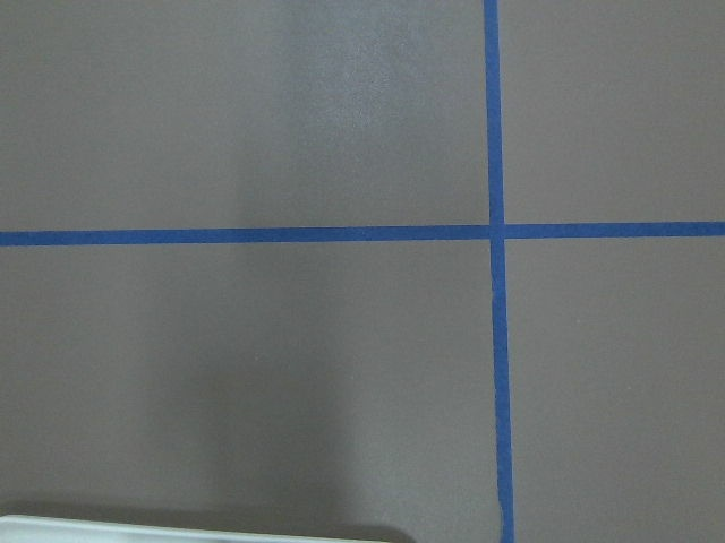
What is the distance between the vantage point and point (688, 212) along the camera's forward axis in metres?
0.357

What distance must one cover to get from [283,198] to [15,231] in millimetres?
188

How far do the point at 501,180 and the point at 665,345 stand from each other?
15.7cm

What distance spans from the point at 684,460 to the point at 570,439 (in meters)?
0.077

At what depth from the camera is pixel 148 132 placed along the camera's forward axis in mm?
365

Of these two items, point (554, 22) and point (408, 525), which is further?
point (554, 22)

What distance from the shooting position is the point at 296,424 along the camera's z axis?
13.79 inches

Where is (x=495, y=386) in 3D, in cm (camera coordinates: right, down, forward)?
(8.9, 7.8, 35.0)

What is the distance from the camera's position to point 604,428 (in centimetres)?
34.8

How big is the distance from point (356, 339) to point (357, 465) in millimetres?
83

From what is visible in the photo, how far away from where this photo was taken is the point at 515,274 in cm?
35.5

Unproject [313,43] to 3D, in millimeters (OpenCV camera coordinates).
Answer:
(-35, -160, 368)

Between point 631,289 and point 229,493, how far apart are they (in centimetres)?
30.3

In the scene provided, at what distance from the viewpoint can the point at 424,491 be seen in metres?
0.346

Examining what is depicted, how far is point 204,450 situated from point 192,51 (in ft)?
0.908

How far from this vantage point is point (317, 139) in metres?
0.363

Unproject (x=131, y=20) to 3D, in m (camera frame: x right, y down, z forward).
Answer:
(-0.164, -0.177, 0.371)

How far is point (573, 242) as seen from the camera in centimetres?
35.6

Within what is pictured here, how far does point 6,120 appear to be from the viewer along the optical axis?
36.7 centimetres
